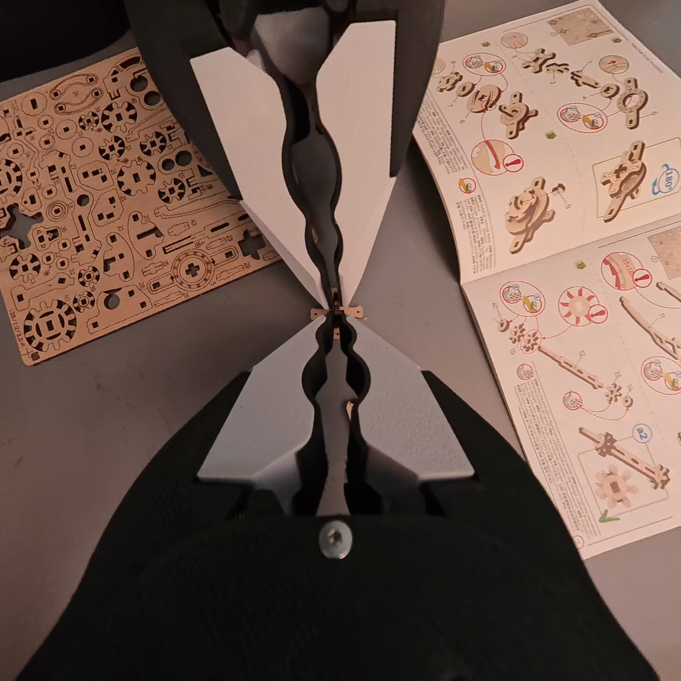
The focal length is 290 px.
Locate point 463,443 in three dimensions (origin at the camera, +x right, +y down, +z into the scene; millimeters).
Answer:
(31, 26, 71)

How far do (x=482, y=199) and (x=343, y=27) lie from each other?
3.83 inches

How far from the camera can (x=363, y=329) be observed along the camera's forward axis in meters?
0.118

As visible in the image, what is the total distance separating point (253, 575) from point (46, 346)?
0.638 feet

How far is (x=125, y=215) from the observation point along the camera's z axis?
0.169 m

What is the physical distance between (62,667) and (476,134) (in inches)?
8.90

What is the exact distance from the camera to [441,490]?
0.062 meters

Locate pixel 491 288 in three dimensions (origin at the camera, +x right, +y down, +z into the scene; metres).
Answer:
(0.084, -0.029, 0.159)

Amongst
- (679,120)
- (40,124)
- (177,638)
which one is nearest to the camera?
(177,638)

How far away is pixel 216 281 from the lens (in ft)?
0.537

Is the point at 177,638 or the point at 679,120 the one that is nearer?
the point at 177,638

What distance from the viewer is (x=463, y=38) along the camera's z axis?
0.576 feet

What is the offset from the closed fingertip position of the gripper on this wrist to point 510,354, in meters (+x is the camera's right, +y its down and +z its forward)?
(0.094, 0.021, 0.002)

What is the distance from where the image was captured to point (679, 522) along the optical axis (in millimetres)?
145

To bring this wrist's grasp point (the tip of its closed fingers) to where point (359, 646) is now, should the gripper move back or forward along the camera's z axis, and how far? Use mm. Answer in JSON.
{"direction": "back", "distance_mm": 114}

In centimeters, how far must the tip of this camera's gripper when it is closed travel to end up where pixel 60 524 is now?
18.6

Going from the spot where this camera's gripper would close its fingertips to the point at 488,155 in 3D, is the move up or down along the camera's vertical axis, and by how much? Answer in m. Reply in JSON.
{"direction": "up", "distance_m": 0.085}

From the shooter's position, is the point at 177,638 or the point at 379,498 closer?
the point at 177,638

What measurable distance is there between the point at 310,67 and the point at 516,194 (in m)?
0.115

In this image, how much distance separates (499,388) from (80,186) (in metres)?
0.270

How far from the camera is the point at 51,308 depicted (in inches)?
6.46

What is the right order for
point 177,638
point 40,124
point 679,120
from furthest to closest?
point 40,124 > point 679,120 > point 177,638

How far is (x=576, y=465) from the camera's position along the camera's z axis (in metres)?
0.150

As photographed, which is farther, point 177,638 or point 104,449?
point 104,449

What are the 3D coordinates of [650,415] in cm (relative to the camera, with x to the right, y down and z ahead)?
(16.4, 4.0, 15.1)

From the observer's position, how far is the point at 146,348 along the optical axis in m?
0.163

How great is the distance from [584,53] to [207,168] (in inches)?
8.96
